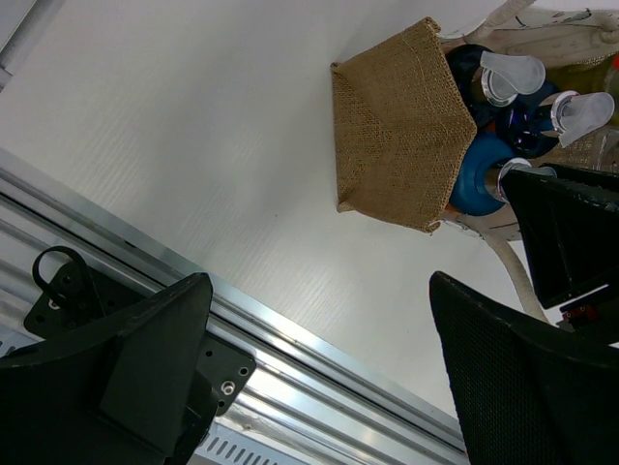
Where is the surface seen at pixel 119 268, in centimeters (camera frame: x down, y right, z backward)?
(3.2, -17.4, -33.5)

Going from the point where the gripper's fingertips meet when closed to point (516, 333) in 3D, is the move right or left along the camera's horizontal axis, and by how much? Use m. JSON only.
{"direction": "right", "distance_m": 0.045}

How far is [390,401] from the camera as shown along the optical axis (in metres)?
0.445

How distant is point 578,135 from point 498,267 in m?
0.254

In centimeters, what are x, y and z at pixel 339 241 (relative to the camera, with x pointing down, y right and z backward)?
(0.9, 2.6, -38.6)

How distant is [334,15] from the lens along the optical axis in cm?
34.1

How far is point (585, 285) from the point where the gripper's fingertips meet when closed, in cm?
12.4

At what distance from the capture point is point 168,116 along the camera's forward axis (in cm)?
32.3

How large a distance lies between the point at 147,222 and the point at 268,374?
19.5cm

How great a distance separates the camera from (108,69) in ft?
1.000

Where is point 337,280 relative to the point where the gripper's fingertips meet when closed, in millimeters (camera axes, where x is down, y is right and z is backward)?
(30, 23, -244)

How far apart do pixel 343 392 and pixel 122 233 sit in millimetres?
285

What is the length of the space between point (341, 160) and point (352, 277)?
122 millimetres

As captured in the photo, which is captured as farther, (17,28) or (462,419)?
(17,28)

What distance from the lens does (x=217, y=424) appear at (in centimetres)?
38.4

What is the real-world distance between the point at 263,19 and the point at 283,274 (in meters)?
0.233

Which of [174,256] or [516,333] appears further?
[174,256]

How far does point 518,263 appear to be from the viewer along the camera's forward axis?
0.741ft

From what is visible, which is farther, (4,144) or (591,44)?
(4,144)

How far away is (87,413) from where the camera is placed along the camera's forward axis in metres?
0.073

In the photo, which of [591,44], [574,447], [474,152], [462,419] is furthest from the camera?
[591,44]

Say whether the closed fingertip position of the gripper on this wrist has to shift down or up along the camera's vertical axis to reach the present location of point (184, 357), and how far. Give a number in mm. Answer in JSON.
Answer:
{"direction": "down", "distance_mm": 21}

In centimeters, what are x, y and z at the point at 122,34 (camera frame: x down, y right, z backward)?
(-16.1, -15.6, -30.2)

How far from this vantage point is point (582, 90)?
25.7 centimetres

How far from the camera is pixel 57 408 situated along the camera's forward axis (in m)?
0.065

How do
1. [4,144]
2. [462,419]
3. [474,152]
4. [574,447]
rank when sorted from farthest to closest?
[4,144]
[474,152]
[462,419]
[574,447]

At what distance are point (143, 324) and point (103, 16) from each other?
0.306 metres
